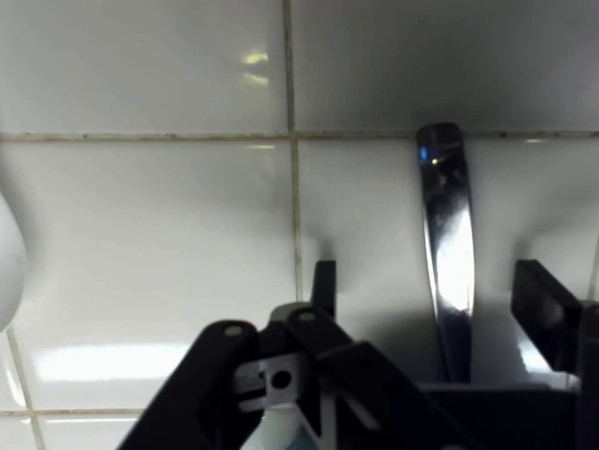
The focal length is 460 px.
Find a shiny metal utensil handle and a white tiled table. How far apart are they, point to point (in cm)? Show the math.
Shiny metal utensil handle: pixel (449, 206), depth ≈ 15.9 cm
White tiled table: pixel (159, 250), depth ≈ 16.7 cm
Offset across the image ≈ 10.5 cm
Depth offset = 16.7 - 15.9 = 0.8 cm
Distance = sqrt(offset across the image^2 + depth offset^2) = sqrt(10.5^2 + 0.8^2) = 10.5 cm
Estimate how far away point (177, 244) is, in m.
0.166
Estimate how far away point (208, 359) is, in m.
0.103
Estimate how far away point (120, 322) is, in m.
0.176
